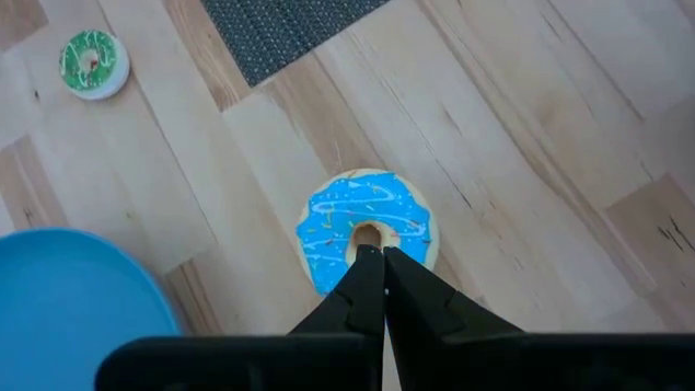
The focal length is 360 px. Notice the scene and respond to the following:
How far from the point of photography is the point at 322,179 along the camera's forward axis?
236mm

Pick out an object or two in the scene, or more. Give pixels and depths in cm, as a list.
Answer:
- blue-iced donut [367,231]: 21.1 cm

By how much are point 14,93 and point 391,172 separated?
302 millimetres

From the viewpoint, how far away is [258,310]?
0.230 metres

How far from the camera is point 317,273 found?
7.85 inches

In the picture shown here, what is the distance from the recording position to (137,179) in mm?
254

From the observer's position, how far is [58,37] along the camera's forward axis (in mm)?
280

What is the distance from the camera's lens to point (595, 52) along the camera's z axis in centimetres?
22.4

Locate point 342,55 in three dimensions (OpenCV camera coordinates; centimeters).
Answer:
(-0.4, -9.7, 24.7)

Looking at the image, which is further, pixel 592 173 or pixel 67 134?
pixel 67 134

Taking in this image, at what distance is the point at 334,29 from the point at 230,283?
0.188 meters

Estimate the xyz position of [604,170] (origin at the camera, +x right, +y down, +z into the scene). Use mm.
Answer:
(157, -15, 214)

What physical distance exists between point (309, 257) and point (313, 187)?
54mm

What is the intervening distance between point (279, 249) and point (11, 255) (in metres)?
0.176

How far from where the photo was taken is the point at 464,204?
22.2 cm

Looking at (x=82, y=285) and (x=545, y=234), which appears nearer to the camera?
(x=545, y=234)

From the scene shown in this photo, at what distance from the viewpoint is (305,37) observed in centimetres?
25.2

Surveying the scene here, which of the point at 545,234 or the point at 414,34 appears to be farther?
the point at 414,34
